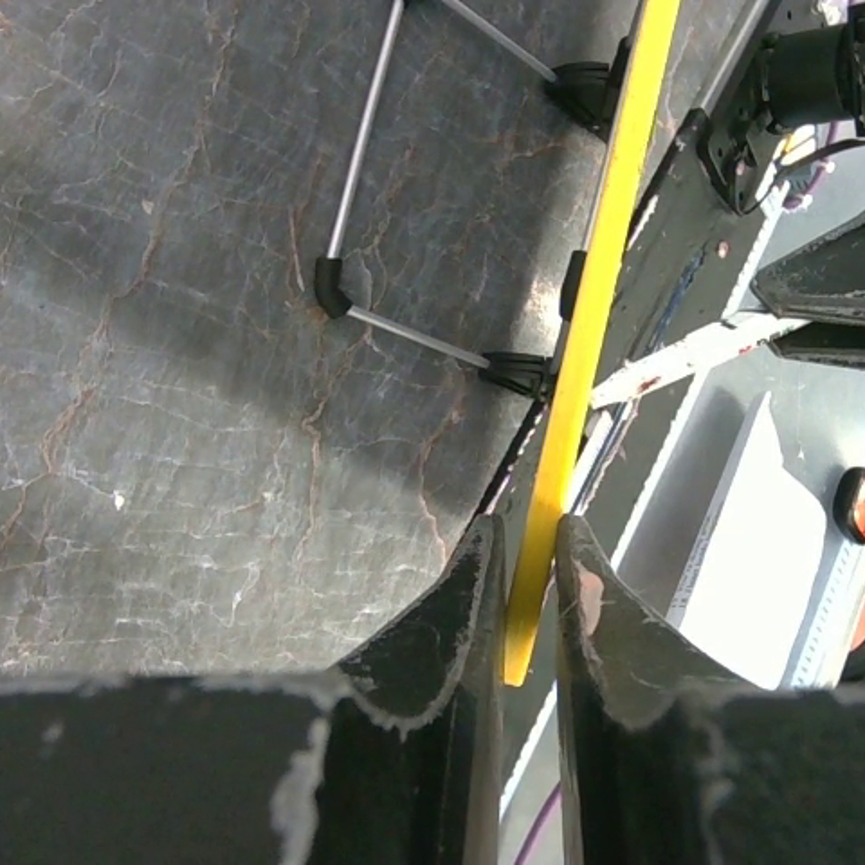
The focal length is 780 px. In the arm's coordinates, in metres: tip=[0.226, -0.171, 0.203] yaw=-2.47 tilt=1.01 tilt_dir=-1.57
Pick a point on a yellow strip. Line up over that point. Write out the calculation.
Yellow strip: at (593, 296)
Going straight down, the gripper lands at: (155, 430)
Gap right in the image ≈ 0.009 m
Gap up in the image ≈ 0.044 m
Image right, in the arm's axes = (cos(yaw), sin(yaw)) = (cos(-2.47), sin(-2.47)) = (-0.783, -0.622)
Image up, in the arm's axes = (-sin(yaw), cos(yaw)) = (0.622, -0.783)
Move = gap right × image right + gap up × image up = 0.009 × (-0.783, -0.622) + 0.044 × (0.622, -0.783) = (0.020, -0.040) m
Target = tip + move = (0.226, -0.171) + (0.020, -0.040) = (0.246, -0.211) m
Distance to move = √(0.020² + (-0.040)²) = 0.045 m
Lined up before moving (within 0.02 m)? 0.045 ≥ 0.02, so no
